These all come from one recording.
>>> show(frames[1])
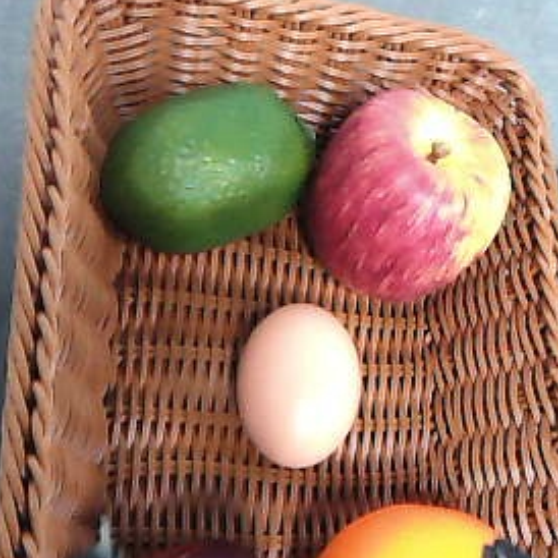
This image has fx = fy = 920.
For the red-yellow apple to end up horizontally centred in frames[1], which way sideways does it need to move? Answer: Left
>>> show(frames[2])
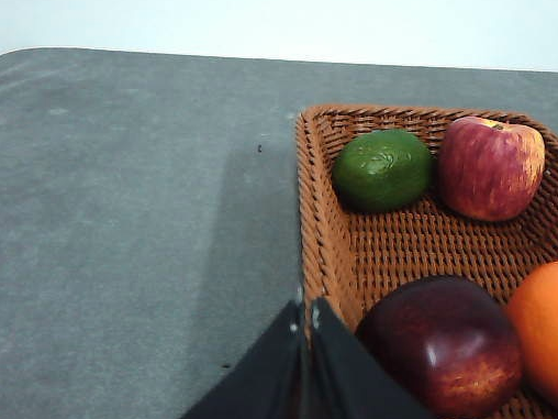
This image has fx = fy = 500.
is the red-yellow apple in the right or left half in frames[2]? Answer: Right
